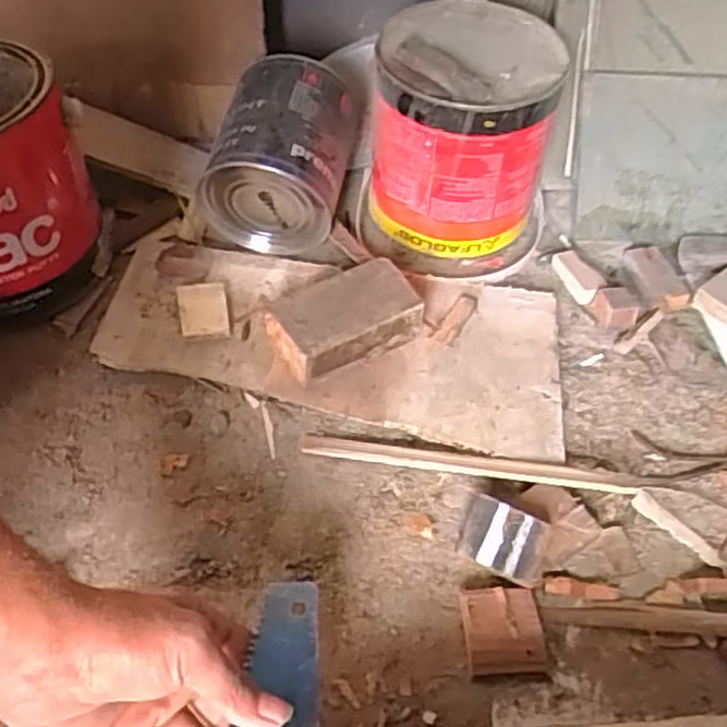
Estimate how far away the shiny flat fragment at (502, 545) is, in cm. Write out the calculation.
Edges: (461, 521), (542, 558)
Actual size ≈ 5.5 cm
Size in pixels = √((542 - 461)² + (558 - 521)²) = 89 px
Focal length ≈ 780 px
Distance = focal length × actual size / size in pixels = 780 × 5.5 / 89 = 48.2 cm
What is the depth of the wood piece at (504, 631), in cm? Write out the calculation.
Edges: (500, 586), (500, 675)
Actual size ≈ 5.2 cm
Size in pixels = 675 - 586 = 89 px
Distance = focal length × actual size / size in pixels = 780 × 5.2 / 89 = 45.6 cm
